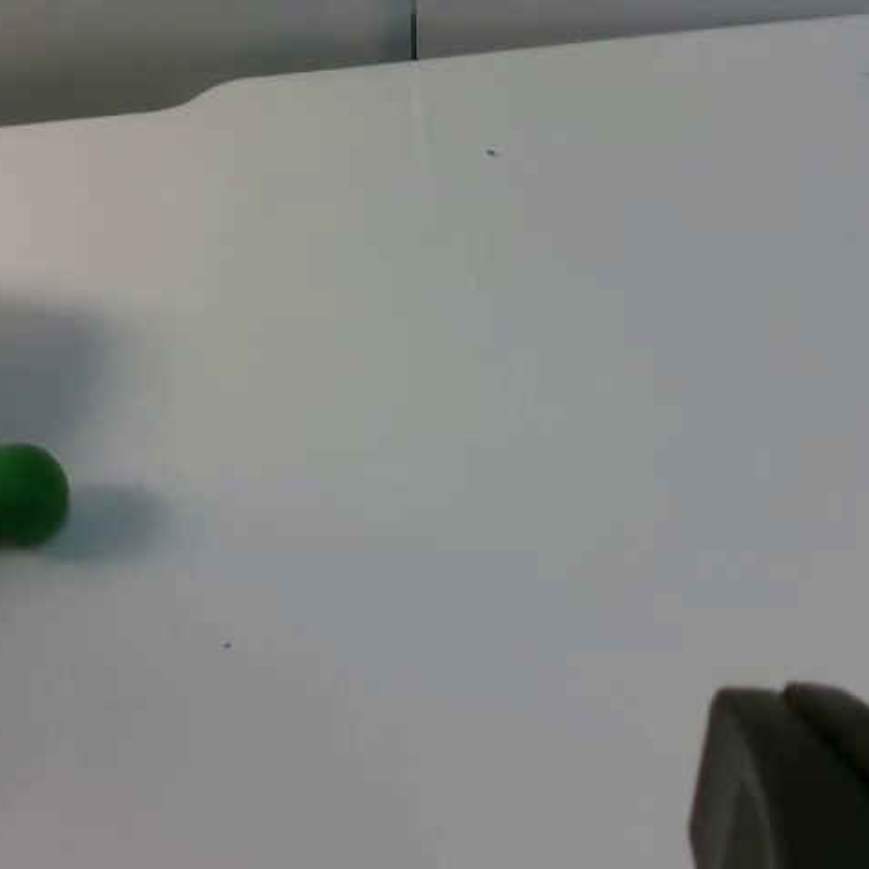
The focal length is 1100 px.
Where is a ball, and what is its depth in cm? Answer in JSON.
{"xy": [13, 493], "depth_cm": 45.7}
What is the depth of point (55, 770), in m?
0.412
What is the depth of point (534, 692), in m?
0.420
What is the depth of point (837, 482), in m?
0.480
